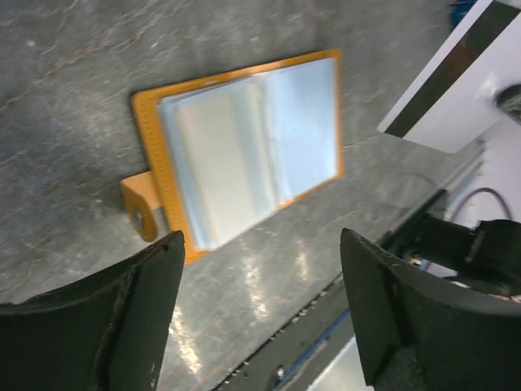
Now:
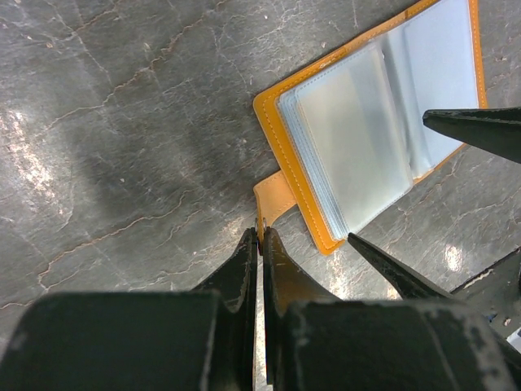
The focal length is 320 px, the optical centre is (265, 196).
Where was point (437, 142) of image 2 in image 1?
[294, 172]
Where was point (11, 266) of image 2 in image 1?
out of view
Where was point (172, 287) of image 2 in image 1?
hidden
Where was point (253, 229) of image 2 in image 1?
moved
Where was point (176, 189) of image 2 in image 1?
[20, 258]
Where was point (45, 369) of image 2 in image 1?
on the gripper
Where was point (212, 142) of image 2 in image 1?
[58, 205]
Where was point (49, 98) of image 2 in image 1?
out of view
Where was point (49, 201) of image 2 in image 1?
out of view
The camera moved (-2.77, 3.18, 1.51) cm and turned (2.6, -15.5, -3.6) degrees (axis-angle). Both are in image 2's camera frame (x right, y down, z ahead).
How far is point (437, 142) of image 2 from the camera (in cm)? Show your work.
Match in image 1: (294, 172)
Lens distortion: small
Corrected for the turn = (294, 172) rotated by (-2.6, 15.5, 3.6) degrees = (387, 190)
Disparity in x = 387 - 437 = -50 px
Pixels from centre = 387 - 265 = 122 px
Depth = (focal length * move right - pixels from centre * move ahead) / disparity = (320 * (-2.77) - 122 * 1.51) / (-50) = (-886.4 - 184.22) / (-50) = -1070.62 / (-50) = 21.4 cm
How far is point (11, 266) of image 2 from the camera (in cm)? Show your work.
Match in image 1: out of view, so can't triangulate
Depth ~ 12.5 cm
